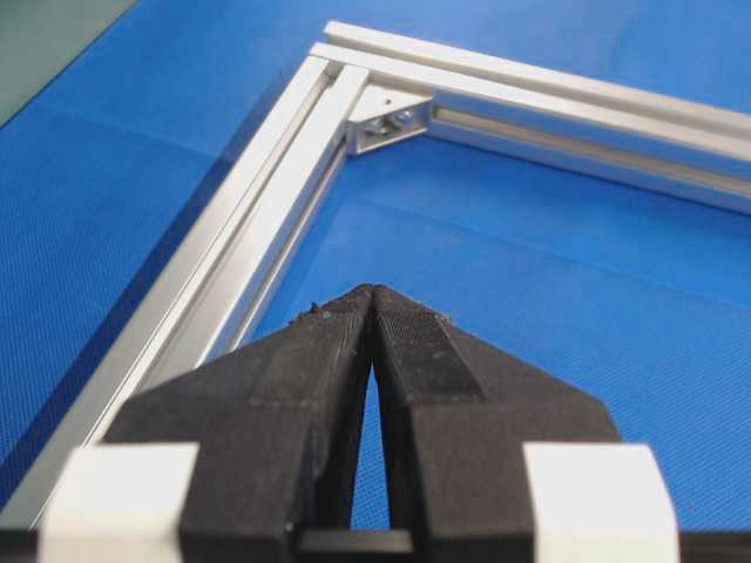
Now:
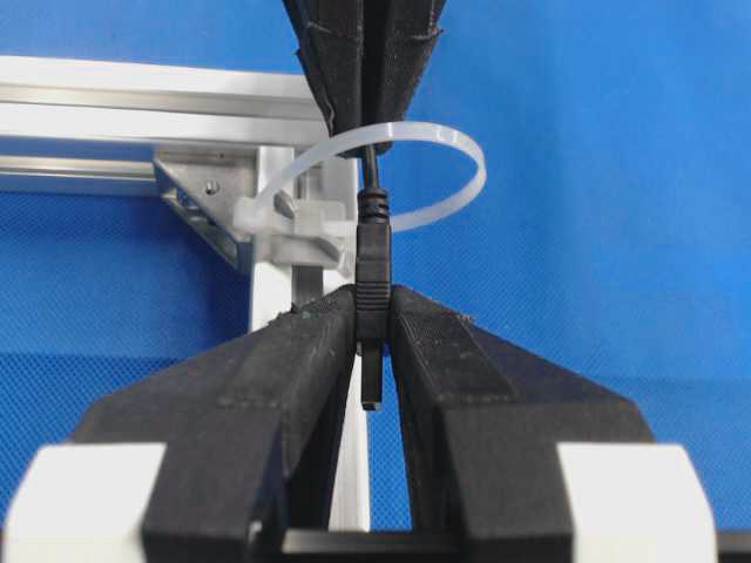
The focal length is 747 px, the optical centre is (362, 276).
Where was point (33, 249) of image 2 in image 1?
[722, 219]
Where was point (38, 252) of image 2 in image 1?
[725, 221]
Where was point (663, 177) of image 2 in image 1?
out of view
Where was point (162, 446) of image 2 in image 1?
on the gripper
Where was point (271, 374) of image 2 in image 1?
on the gripper
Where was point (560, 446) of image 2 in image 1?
on the gripper
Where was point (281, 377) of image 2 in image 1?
on the gripper
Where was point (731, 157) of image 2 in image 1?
out of view
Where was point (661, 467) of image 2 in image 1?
on the gripper
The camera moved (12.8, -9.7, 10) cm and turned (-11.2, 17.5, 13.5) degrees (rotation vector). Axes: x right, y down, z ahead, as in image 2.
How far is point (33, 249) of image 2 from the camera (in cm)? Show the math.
Match in image 1: (722, 219)
Lens distortion: small
Corrected for the turn = (722, 219) rotated by (11.2, -17.5, -13.5) degrees = (442, 26)
Disparity in x = 442 - 33 = 409 px
Pixels from centre = 442 - 362 = 80 px
Depth = (focal length * move right - pixels from centre * move ahead) / disparity = (747 * 12.8 - 80 * 10) / 409 = (9561.6 - 800) / 409 = 8761.6 / 409 = 21.4 cm
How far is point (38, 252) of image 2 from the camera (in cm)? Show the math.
Match in image 1: (725, 221)
Lens distortion: small
Corrected for the turn = (725, 221) rotated by (11.2, -17.5, -13.5) degrees = (445, 28)
Disparity in x = 445 - 38 = 407 px
Pixels from centre = 445 - 362 = 83 px
Depth = (focal length * move right - pixels from centre * move ahead) / disparity = (747 * 12.8 - 83 * 10) / 407 = (9561.6 - 830) / 407 = 8731.6 / 407 = 21.5 cm
